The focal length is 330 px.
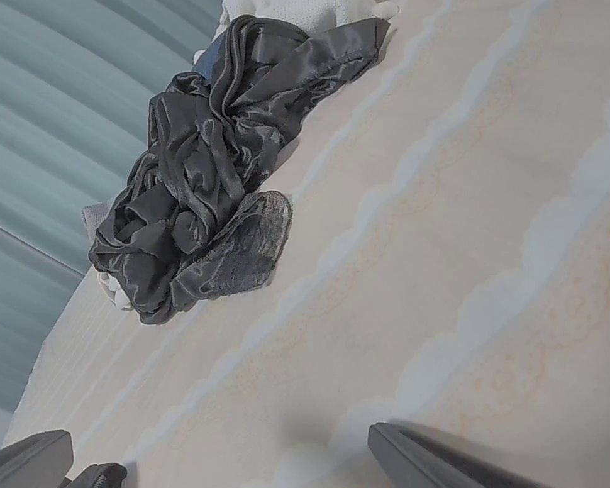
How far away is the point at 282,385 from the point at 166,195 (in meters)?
0.19

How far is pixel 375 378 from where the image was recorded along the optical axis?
4.15 inches

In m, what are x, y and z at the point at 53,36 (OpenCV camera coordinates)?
(-0.955, -0.898, 0.949)

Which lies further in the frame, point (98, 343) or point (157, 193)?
point (98, 343)

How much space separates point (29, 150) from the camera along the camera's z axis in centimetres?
109.5

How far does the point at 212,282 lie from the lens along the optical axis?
209 mm

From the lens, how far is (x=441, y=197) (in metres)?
0.13

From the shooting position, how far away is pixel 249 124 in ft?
0.87

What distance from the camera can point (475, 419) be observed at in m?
0.08

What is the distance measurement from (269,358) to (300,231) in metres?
0.07

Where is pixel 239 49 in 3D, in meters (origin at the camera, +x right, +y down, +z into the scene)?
(-0.045, -0.161, 0.247)

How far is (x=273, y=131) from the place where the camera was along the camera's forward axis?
252 mm

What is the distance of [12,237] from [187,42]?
49.96 inches

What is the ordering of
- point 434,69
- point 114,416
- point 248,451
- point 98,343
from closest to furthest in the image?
point 248,451 < point 434,69 < point 114,416 < point 98,343

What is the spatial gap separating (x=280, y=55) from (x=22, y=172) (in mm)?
1525

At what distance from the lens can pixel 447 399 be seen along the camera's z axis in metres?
0.09

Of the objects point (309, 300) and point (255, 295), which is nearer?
point (309, 300)

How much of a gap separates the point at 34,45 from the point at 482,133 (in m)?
1.60

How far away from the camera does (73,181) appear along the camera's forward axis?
4.044 feet

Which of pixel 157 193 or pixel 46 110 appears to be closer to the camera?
pixel 157 193

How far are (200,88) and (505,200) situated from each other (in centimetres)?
27.7

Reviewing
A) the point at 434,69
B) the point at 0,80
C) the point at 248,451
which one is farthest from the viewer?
the point at 0,80

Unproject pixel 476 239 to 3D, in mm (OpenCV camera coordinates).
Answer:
(58, -2, 109)
